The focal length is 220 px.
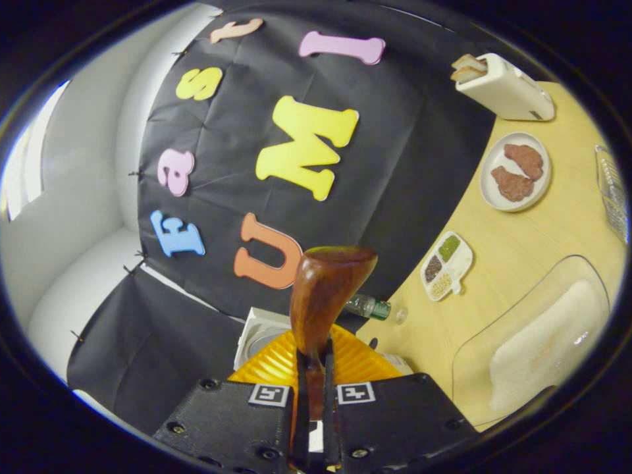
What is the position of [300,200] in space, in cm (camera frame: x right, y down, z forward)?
(-5.3, -14.4, 71.7)

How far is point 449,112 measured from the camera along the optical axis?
440mm

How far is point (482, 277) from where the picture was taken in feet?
1.055

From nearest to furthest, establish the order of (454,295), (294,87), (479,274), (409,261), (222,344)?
(479,274)
(454,295)
(294,87)
(409,261)
(222,344)

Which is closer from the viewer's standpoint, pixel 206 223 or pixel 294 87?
pixel 294 87

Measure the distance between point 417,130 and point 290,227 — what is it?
57.3 cm

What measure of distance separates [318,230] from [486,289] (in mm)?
566

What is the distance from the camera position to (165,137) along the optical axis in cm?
68.2

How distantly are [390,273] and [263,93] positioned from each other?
88.0cm

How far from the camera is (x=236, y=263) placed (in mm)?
828

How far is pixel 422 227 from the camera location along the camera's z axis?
643mm

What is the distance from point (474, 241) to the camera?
0.388 meters

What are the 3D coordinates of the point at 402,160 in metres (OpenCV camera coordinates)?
(0.265, -0.266, 0.566)

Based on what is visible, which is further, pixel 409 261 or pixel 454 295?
pixel 409 261

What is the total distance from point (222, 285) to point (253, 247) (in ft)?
0.904

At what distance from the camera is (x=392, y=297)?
0.709 m

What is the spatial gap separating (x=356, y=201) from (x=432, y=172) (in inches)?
10.82

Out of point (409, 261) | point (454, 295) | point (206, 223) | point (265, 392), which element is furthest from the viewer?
point (206, 223)

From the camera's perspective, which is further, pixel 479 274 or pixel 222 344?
pixel 222 344

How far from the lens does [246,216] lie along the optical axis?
0.768 metres

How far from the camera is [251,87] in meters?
0.553

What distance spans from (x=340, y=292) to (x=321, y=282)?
1.0cm

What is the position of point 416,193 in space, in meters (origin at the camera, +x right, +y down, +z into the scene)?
(0.319, -0.156, 0.602)
